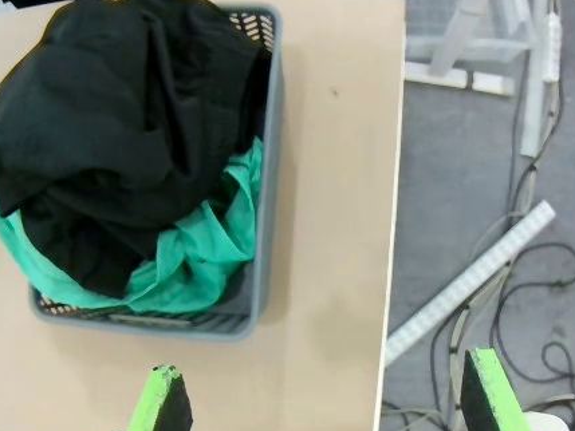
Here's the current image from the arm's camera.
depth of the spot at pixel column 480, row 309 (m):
1.36
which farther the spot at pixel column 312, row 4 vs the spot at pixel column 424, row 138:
spot at pixel column 424, row 138
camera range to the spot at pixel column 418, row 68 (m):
1.45
